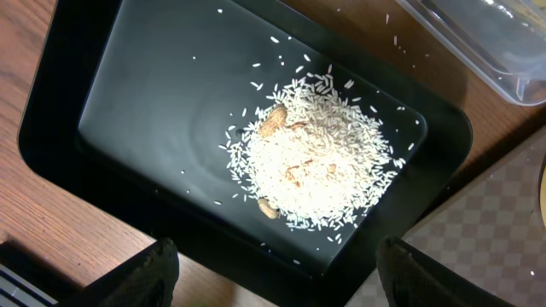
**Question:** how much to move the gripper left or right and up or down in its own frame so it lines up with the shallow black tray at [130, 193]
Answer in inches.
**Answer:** Left: 4.8in, then down: 2.3in.

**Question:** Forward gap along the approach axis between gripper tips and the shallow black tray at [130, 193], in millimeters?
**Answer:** 122mm.

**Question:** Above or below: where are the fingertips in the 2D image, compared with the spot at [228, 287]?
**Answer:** Above.

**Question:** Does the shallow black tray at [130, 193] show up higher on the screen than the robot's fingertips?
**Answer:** Yes.

